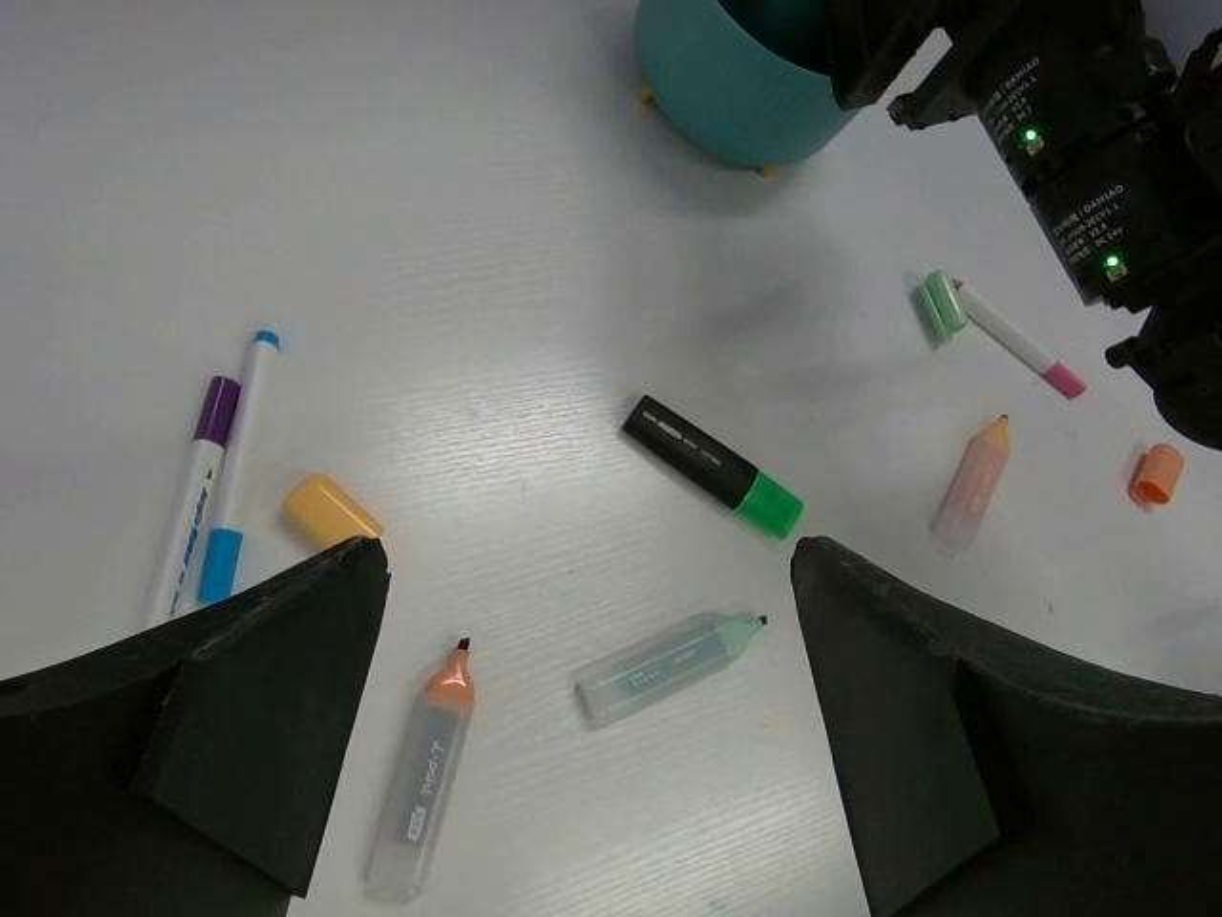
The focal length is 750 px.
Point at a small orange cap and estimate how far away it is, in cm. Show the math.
Location: (1156, 478)
Edge pixels: (1145, 505), (1169, 445)
Size in the image = √((1169 − 1145)² + (505 − 445)²) = 65 px
True size ≈ 4.6 cm
Depth = focal length × true size ÷ size in the image = 750 × 4.6 ÷ 65 = 53.1 cm
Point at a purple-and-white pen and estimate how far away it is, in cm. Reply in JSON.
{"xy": [197, 486], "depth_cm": 30.7}
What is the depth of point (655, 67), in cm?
42.1
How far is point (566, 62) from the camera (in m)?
0.442
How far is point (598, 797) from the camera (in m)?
0.335
